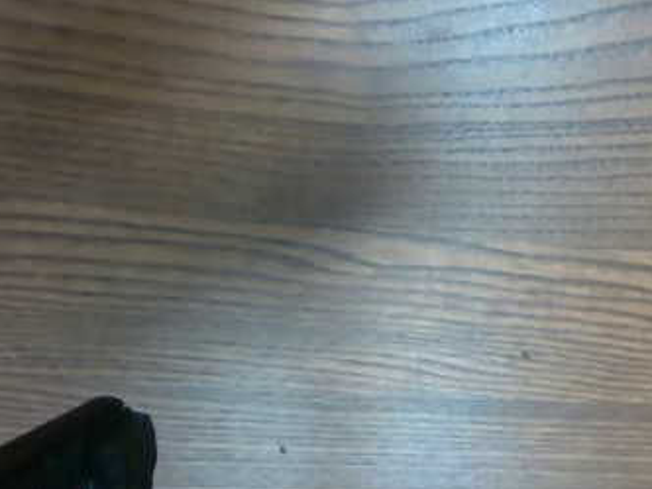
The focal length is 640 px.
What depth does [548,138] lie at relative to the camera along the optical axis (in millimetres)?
234

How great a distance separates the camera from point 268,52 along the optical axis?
0.736 feet

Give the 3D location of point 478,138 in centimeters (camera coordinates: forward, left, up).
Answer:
(23.4, -5.7, 4.0)

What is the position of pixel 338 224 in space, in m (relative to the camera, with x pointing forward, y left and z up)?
(0.246, -0.006, 0.008)

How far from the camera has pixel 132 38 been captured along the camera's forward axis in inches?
8.81

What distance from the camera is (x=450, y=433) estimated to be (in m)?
0.279

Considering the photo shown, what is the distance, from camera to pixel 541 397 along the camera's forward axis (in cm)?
27.4

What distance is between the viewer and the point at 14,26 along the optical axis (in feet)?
0.732

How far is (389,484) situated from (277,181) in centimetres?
14.6

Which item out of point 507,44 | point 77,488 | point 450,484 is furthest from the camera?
point 450,484

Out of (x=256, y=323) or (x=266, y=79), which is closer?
(x=266, y=79)

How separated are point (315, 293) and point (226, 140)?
67 mm

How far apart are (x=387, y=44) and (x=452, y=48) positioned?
0.023m

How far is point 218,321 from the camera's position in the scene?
26.0 centimetres

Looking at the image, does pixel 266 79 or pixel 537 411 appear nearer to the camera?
pixel 266 79

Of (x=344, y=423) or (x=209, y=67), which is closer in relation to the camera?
(x=209, y=67)

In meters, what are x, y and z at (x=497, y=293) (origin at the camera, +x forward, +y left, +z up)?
(0.256, -0.071, -0.020)

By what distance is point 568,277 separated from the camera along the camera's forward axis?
0.254 metres

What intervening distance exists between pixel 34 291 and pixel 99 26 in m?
0.099

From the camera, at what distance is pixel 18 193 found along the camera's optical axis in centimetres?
24.2

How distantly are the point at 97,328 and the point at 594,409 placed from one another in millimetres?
210

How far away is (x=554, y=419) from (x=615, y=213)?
99 millimetres

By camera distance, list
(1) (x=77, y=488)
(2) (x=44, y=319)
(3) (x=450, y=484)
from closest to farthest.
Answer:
(1) (x=77, y=488)
(2) (x=44, y=319)
(3) (x=450, y=484)
